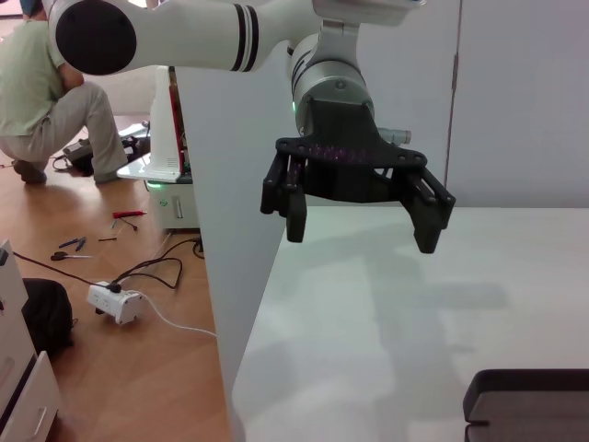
which farther the surface at [4, 314] vs the surface at [542, 292]	the surface at [4, 314]
depth at the surface at [11, 425]	1.2 metres
depth to the surface at [115, 182]	3.0 metres
the surface at [159, 257] depth estimate	2.2 metres
the surface at [163, 314] depth value	1.9 metres
distance camera to the surface at [131, 101]	3.6 metres
